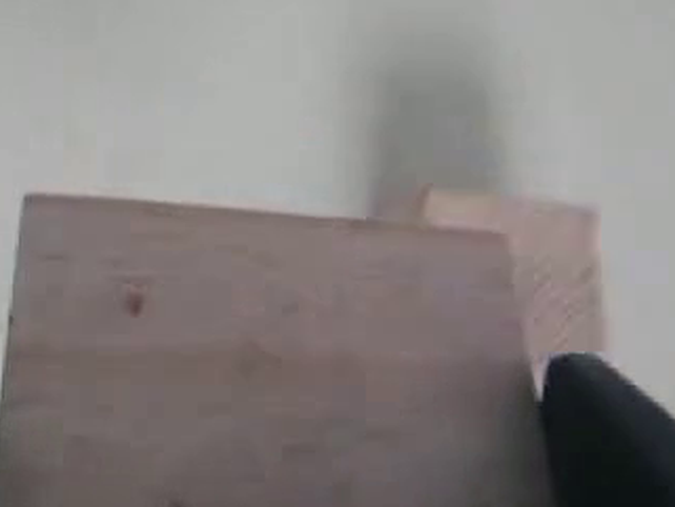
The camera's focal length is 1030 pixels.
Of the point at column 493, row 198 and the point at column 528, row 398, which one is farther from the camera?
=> The point at column 493, row 198
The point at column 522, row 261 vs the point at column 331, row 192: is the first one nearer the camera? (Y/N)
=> Y
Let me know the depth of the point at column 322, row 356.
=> Approximately 4.5 in
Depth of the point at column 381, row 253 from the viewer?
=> Approximately 4.8 in
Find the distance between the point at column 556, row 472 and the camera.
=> Approximately 4.6 in
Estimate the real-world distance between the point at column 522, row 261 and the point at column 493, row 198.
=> Approximately 0.7 in
